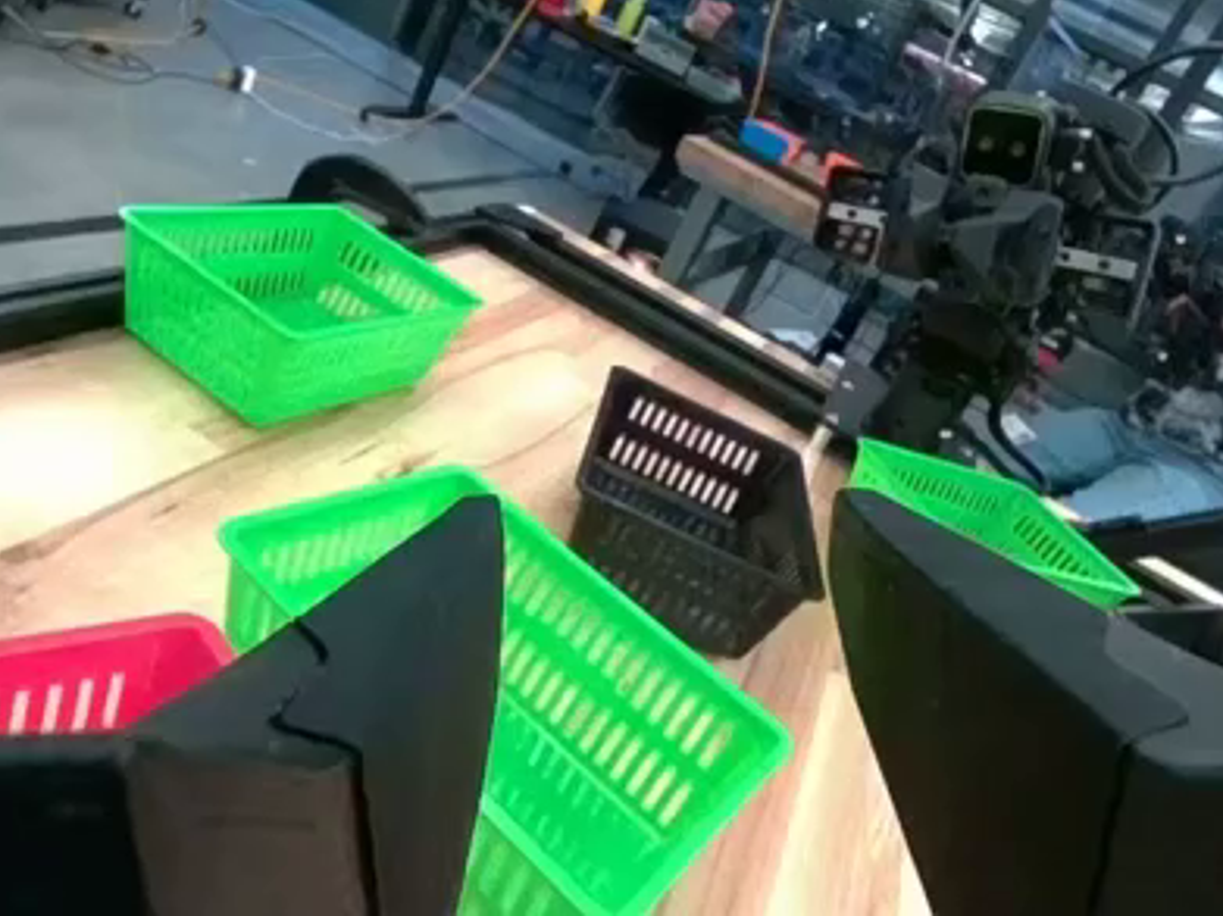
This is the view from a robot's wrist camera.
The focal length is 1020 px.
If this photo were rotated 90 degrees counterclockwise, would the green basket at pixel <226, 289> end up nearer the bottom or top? bottom
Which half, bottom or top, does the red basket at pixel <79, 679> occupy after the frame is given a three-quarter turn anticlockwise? top
